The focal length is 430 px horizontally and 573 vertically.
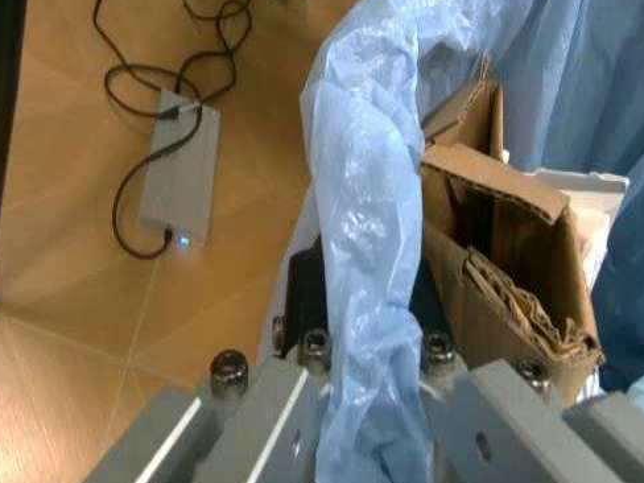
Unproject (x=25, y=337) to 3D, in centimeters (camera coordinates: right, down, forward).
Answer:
(-48.2, 11.7, 68.3)

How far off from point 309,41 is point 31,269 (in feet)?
2.91

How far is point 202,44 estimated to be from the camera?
1.09 m

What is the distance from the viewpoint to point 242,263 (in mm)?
918

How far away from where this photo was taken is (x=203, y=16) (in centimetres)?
112.6

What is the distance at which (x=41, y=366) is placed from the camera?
68.0 cm

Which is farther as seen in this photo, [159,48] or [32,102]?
[159,48]

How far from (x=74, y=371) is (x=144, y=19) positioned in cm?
65.8

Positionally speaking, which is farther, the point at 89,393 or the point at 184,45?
the point at 184,45

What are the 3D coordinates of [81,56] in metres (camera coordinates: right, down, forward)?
(-0.522, -0.301, 0.915)

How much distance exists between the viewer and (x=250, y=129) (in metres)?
1.06

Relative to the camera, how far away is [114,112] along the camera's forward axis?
35.43 inches

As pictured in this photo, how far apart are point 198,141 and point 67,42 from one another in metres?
0.32

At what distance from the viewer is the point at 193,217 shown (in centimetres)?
85.2

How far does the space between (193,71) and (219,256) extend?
378 mm

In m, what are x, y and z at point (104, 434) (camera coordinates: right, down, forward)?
(-0.352, 0.236, 0.686)

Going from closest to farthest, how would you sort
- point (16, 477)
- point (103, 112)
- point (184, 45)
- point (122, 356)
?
point (16, 477)
point (122, 356)
point (103, 112)
point (184, 45)

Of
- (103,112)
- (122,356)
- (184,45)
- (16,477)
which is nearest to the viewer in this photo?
(16,477)

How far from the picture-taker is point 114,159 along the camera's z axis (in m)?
0.86

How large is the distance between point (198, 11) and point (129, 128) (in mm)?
364

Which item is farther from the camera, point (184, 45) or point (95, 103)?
point (184, 45)

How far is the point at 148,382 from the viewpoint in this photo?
74.4cm

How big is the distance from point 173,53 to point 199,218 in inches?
14.63
